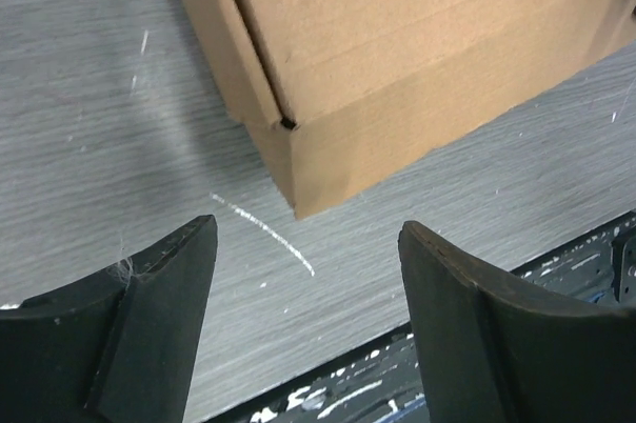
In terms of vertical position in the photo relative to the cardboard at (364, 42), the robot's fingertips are further down.
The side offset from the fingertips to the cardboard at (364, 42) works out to 0.022 m right.
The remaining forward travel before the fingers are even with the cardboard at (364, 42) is 0.048 m.
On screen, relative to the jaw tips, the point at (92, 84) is higher.
